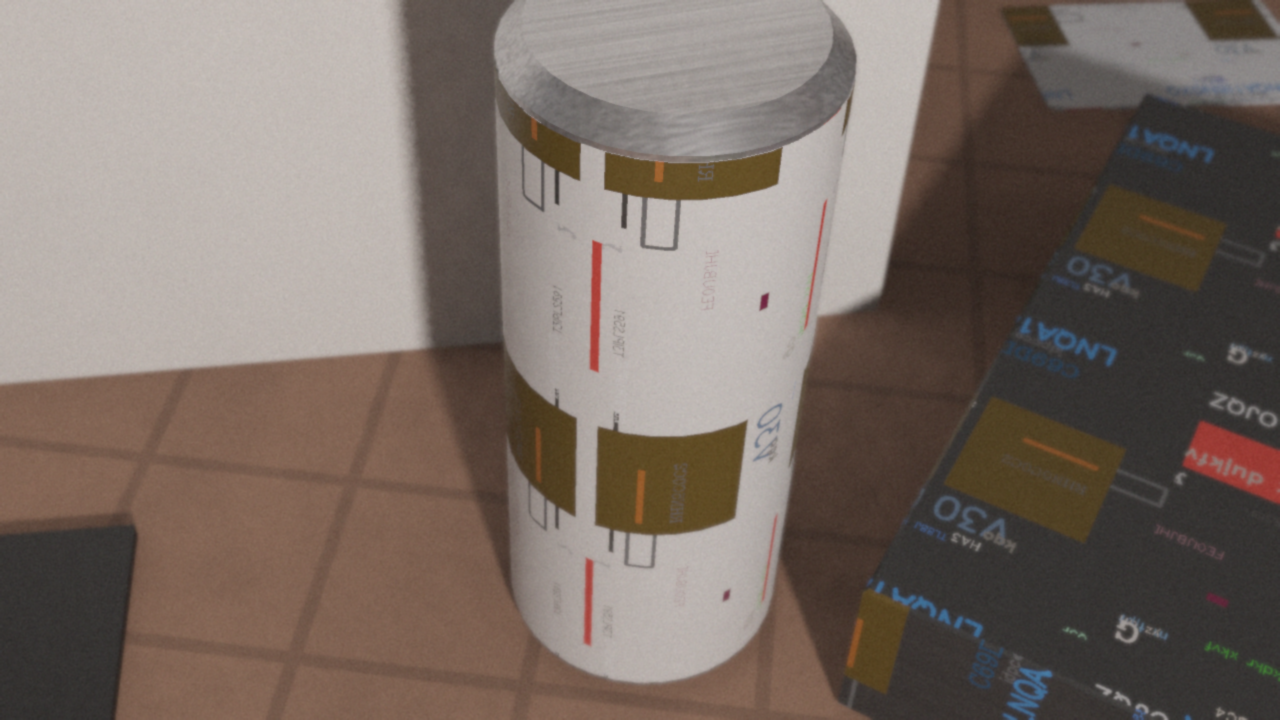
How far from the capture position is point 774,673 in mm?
302

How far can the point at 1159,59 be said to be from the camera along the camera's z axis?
46.1 cm

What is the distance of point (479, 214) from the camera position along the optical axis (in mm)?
337

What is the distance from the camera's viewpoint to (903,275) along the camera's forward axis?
1.273ft

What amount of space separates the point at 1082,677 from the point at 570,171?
126 millimetres

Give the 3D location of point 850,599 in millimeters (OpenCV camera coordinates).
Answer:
(43, 49, 315)

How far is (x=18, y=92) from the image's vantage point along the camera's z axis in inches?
11.72

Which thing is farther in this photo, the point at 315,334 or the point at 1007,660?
the point at 315,334

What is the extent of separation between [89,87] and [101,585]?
0.098 metres

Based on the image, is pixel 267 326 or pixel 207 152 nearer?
pixel 207 152

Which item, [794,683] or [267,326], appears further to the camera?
[267,326]

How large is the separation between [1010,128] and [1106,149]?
0.027 meters

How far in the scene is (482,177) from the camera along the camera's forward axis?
330 millimetres

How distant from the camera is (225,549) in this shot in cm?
31.8

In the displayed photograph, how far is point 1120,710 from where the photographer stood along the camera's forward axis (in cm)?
25.7

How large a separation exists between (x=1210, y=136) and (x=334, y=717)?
0.804 feet

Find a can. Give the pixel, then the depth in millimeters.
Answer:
(660,311), 225 millimeters

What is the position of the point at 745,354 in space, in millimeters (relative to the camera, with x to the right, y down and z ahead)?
(16, -1, 236)
